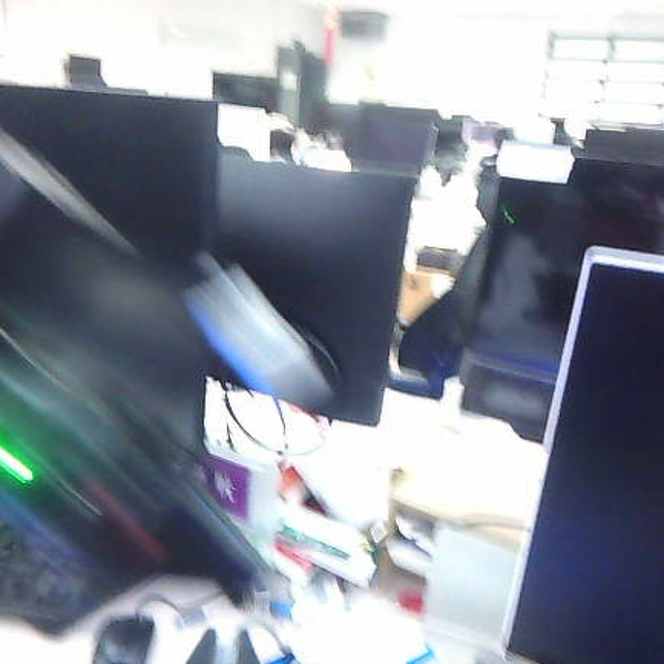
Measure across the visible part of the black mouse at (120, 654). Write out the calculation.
True size: about 5.3 cm
Opposite edges: (95, 647), (144, 661)
Size in pixels = sqrt((144 - 95)^2 + (661 - 647)^2) = 51 px
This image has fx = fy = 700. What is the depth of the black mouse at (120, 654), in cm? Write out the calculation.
Depth = focal length * true size / size in pixels = 700 * 5.3 / 51 = 72.7 cm
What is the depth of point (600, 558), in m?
0.481
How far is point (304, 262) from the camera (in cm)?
83.2
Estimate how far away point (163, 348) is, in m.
0.621
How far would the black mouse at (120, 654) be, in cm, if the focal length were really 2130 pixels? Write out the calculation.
Depth = focal length * true size / size in pixels = 2130 * 5.3 / 51 = 221.4 cm
